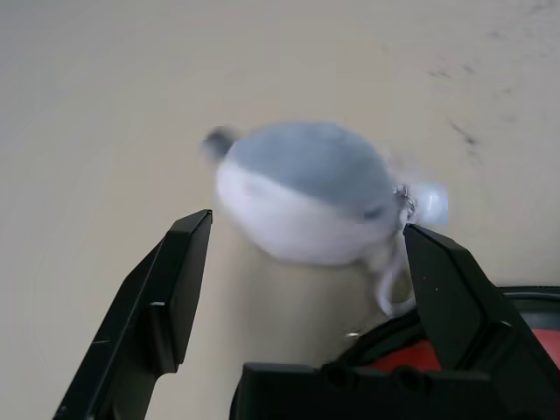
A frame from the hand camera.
Checking: how far is the point at 419,339 from my camera right now? -> About 16.3 centimetres
Checking: how far is the point at 383,290 from my camera right now? -> About 18.0 centimetres
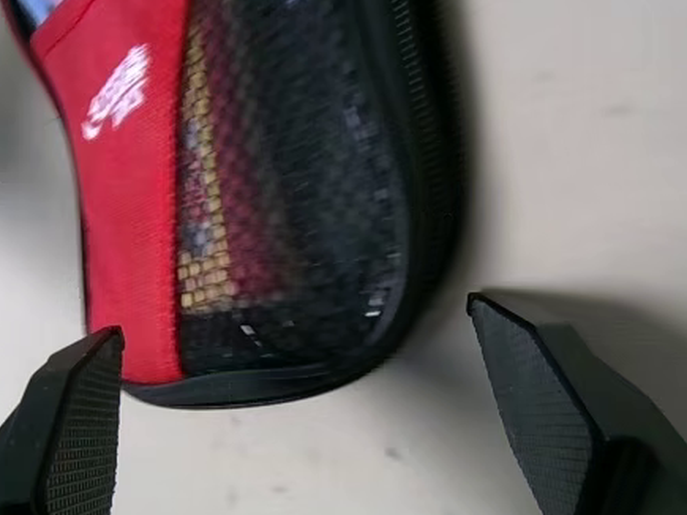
Checking: how far is the point at 357,68 from my camera right now? -> About 13.9 centimetres
Checking: how far is the point at 436,329 from my camera right now? -> About 16.0 centimetres
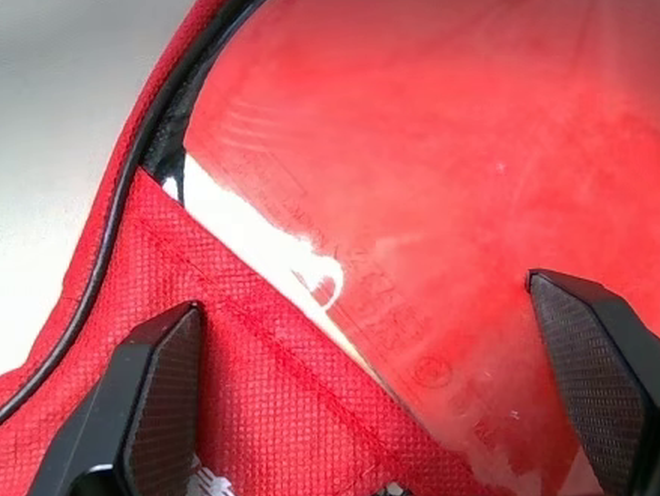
Checking: how far is the ping-pong paddle at 526,167 from my camera right now? -> About 14.3 centimetres
Checking: how far is the point at 302,99 from my camera right now? -> About 14.4 centimetres
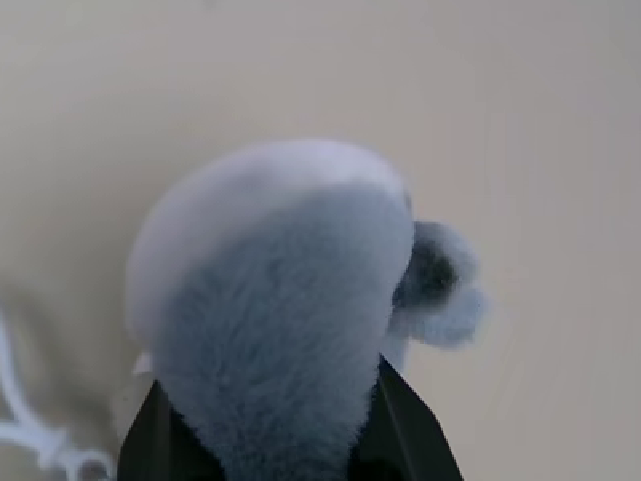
Checking: how far is the point at 42,473 from my camera right now? -> About 13.2 centimetres
Checking: how far is the point at 69,457 from my camera right now? -> About 13.4 centimetres
